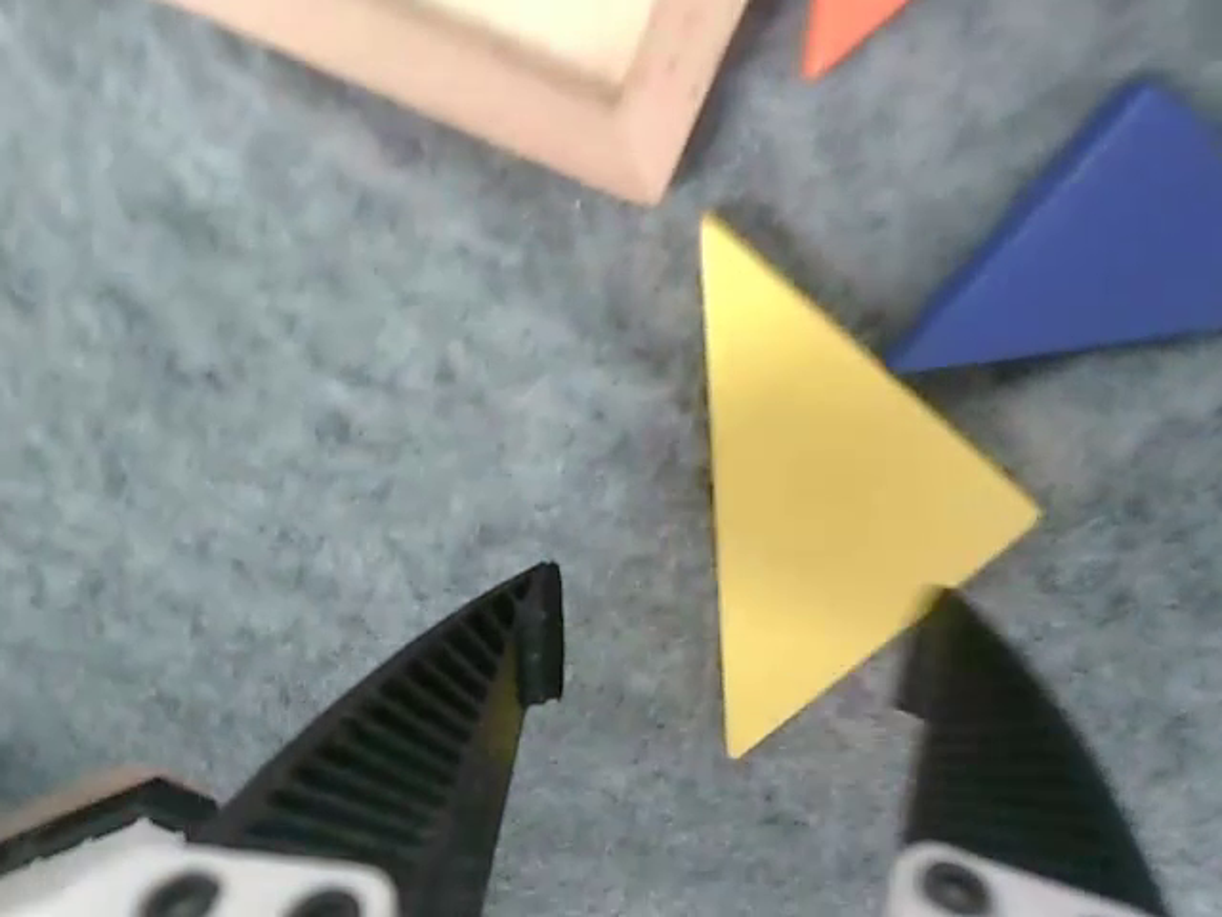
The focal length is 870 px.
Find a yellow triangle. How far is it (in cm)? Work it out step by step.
Location: (854, 505)
Opposite edges: (715, 487), (1001, 473)
Size in the image = sqrt((1001 - 715)^2 + (487 - 473)^2) = 286 px
Physical size: about 4.1 cm
Distance from the camera = focal length * physical size / size in the image = 870 * 4.1 / 286 = 12.5 cm
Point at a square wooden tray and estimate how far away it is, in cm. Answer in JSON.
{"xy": [587, 86], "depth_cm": 11.3}
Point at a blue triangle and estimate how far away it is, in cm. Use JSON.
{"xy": [1104, 256], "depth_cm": 12.0}
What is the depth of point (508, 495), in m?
0.147
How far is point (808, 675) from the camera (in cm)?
14.5
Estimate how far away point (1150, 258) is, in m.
0.120
